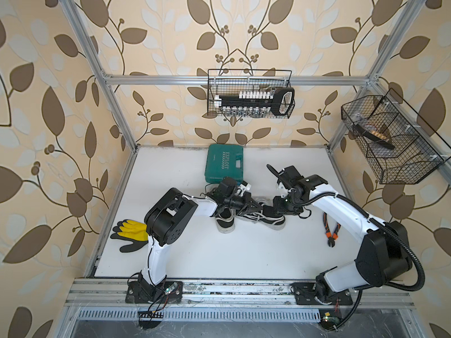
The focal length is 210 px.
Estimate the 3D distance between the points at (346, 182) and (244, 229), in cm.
65.0
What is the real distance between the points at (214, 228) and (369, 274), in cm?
57.9
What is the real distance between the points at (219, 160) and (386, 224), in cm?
76.2
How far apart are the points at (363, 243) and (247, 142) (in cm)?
87.7
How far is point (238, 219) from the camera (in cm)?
93.3
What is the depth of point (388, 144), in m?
0.764
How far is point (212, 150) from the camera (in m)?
1.166
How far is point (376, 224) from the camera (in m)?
0.451
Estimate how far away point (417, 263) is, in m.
0.390
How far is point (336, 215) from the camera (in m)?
0.528
